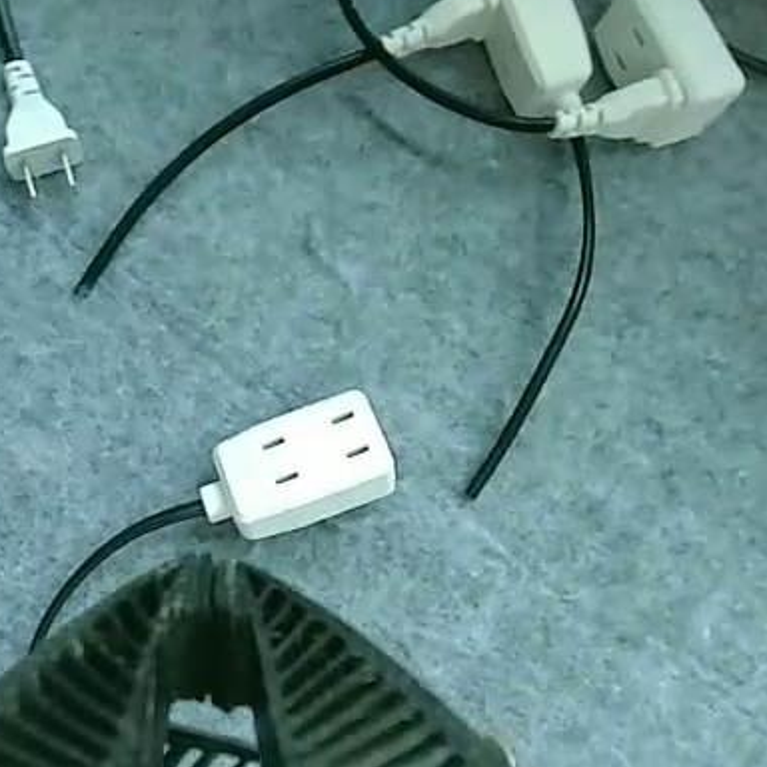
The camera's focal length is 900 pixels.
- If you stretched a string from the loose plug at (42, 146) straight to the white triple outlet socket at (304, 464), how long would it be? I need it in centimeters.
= 12.8
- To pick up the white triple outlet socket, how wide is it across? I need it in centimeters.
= 3.2
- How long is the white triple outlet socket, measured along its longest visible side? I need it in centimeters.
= 5.5
